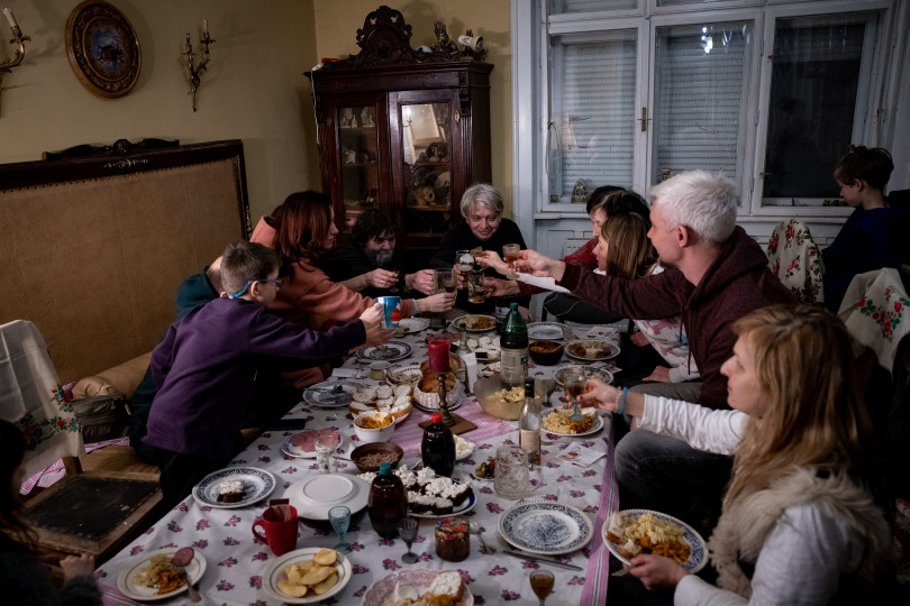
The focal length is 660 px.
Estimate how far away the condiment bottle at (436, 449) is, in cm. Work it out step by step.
Endpoints: (439, 413), (439, 475)
Actual span ≈ 17.7 cm
Apparent span = 475 − 413 = 62 px
Distance = focal length × actual span / apparent span = 660 × 17.7 / 62 = 188.4 cm
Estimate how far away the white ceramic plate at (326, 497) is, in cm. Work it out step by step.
Endpoints: (284, 495), (369, 491)
Actual span ≈ 22.4 cm
Apparent span = √((369 − 284)² + (495 − 491)²) = 85 px
Distance = focal length × actual span / apparent span = 660 × 22.4 / 85 = 173.9 cm
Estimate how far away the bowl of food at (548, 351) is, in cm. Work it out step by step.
Endpoints: (528, 352), (563, 352)
Actual span ≈ 14.6 cm
Apparent span = 563 − 528 = 35 px
Distance = focal length × actual span / apparent span = 660 × 14.6 / 35 = 275.3 cm
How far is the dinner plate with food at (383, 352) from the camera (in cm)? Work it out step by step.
Endpoints: (358, 359), (411, 346)
Actual span ≈ 24.3 cm
Apparent span = √((411 − 358)² + (359 − 346)²) = 55 px
Distance = focal length × actual span / apparent span = 660 × 24.3 / 55 = 291.6 cm
